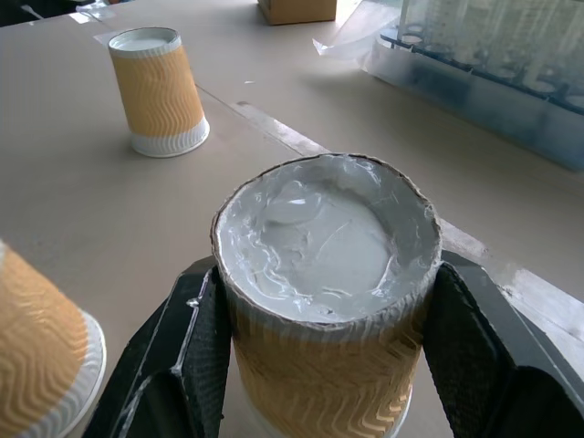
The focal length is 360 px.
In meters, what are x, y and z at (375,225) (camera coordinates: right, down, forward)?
(0.022, 0.002, 0.091)

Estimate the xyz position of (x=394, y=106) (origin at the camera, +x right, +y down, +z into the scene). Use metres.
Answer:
(0.106, -0.112, 0.354)

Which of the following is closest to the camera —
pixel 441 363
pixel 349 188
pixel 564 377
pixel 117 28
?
pixel 564 377

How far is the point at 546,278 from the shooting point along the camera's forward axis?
20.4 centimetres

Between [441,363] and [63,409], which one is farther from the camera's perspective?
[63,409]

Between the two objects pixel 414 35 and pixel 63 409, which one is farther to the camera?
pixel 414 35

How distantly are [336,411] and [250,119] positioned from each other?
29.5 cm

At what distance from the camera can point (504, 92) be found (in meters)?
0.292

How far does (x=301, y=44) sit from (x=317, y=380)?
0.472 m

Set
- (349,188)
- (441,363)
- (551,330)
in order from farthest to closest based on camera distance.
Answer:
1. (551,330)
2. (349,188)
3. (441,363)

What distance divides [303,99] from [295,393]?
12.83 inches

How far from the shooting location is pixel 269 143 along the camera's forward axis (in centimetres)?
31.2

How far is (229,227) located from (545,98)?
0.293 metres

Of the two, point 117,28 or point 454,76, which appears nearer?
point 454,76

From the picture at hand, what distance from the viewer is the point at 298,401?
0.277ft

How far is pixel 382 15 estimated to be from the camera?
1.155 ft

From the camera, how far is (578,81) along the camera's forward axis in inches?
9.86

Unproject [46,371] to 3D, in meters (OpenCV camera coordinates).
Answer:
(-0.096, 0.061, 0.142)

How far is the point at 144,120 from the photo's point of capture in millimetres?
275

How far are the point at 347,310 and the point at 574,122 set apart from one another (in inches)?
11.32

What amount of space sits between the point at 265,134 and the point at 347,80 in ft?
0.441

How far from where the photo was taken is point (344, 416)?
8.6cm

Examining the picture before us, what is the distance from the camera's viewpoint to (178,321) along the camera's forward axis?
2.62 inches
